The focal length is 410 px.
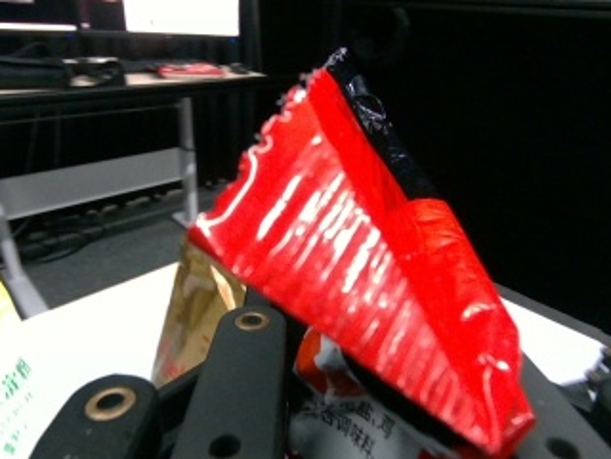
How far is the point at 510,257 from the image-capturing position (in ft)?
4.400

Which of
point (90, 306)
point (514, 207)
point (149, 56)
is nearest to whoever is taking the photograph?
point (90, 306)

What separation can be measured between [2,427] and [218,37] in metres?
1.830

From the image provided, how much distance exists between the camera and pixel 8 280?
1478 millimetres

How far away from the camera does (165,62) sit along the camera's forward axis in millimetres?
1475

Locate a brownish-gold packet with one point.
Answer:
[193,306]

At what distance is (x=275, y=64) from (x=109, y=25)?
594mm

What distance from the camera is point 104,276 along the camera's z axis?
5.240 feet

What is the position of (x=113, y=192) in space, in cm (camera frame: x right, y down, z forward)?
(-77.3, -15.0, 164.4)

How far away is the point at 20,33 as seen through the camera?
1.264 meters

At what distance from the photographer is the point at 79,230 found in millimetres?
1855

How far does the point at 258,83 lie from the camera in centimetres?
134.2

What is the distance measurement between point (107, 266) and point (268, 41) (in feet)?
3.543

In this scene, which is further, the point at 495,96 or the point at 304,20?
the point at 304,20

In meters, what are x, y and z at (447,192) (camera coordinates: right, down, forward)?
(0.492, -0.129, 1.443)

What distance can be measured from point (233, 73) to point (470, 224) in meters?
0.954

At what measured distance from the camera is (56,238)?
1.782 m

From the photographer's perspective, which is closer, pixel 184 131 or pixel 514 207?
pixel 514 207
